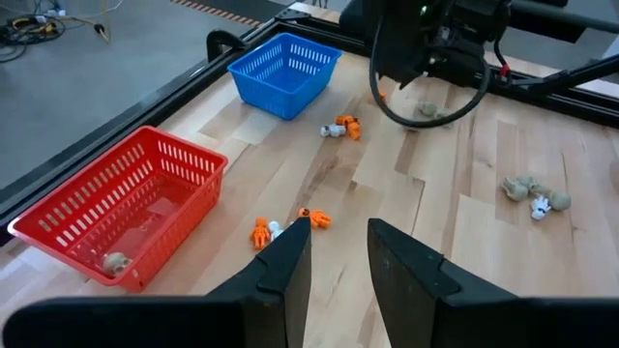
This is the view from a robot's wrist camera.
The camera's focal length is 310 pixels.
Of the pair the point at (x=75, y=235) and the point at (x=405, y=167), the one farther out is the point at (x=405, y=167).
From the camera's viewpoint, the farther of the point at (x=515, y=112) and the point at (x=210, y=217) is the point at (x=515, y=112).
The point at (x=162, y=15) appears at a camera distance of 257.3 cm.
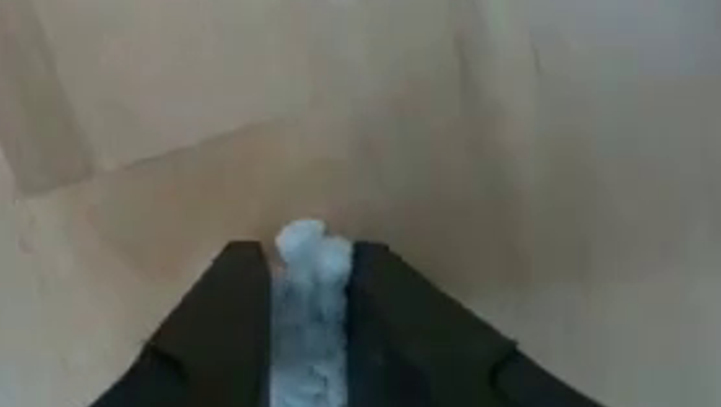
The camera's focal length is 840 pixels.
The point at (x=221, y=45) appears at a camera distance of 10.6 cm.
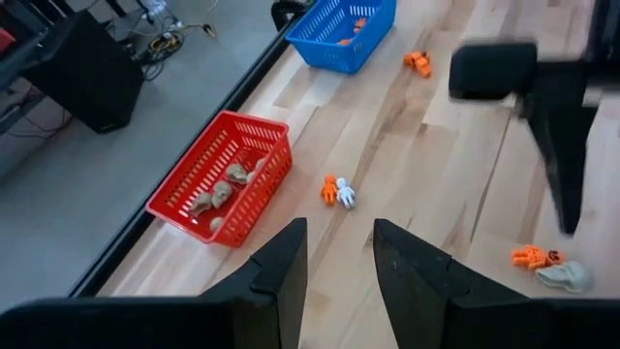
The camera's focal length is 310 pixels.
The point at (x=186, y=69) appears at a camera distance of 238.4 cm.
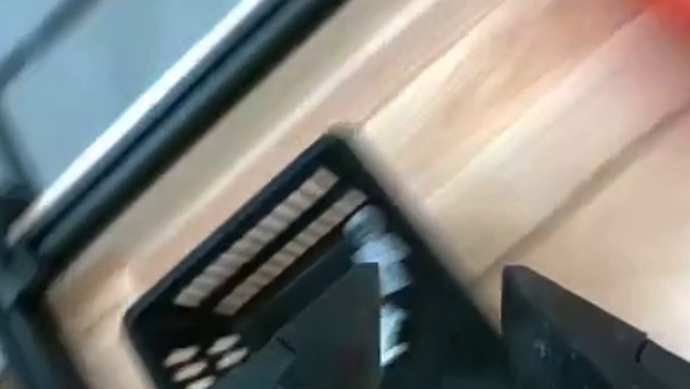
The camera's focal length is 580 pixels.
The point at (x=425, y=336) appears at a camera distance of 22.9 cm.
